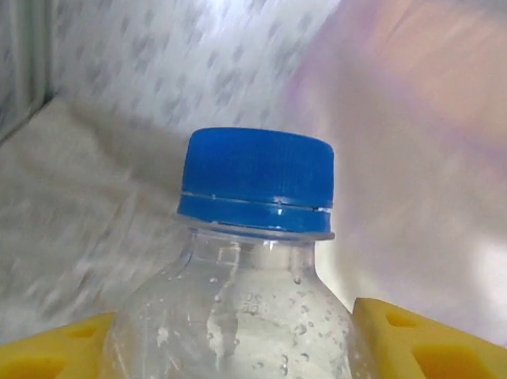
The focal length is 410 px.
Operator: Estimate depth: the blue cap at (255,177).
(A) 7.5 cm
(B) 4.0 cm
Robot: A
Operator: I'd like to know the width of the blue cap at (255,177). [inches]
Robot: 0.7 in
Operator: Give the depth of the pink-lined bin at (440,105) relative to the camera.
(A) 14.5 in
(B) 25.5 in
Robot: A
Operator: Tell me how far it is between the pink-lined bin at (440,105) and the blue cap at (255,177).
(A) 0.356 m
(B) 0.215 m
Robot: A
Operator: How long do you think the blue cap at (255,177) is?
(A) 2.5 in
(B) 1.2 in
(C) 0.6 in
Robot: B
